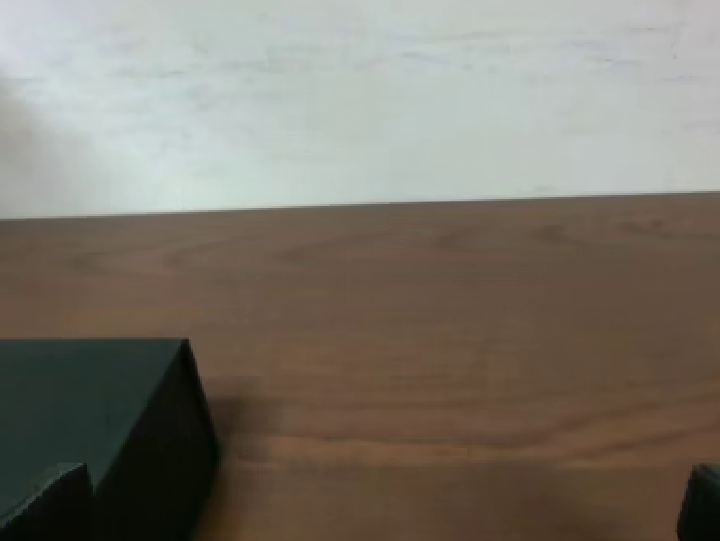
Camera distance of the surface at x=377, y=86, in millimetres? Around 565 millimetres.
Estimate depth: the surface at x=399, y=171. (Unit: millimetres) 604 millimetres or so.
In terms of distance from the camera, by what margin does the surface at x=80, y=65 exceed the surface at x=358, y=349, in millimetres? That's about 174 millimetres.
